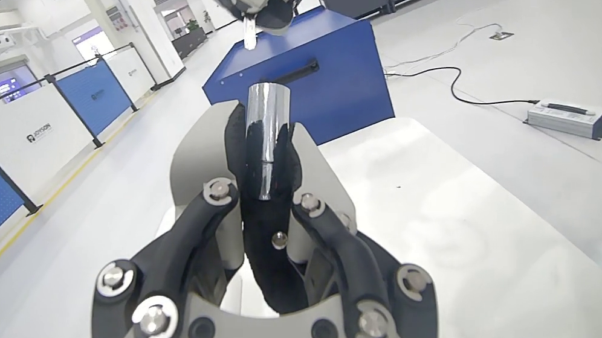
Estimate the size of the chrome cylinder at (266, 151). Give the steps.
Actual span ≈ 5.2 cm
Endpoints: (265, 200), (269, 83)
Span in pixels = sqrt((269 - 265)^2 + (200 - 83)^2) = 117 px
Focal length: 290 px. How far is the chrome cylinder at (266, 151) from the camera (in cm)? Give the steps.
Depth = focal length * actual span / span in pixels = 290 * 5.2 / 117 = 12.9 cm
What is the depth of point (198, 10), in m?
7.478
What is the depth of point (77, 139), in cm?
392.8
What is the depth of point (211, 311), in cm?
6.3
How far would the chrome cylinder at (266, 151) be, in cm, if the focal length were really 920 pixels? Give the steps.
Depth = focal length * actual span / span in pixels = 920 * 5.2 / 117 = 40.9 cm
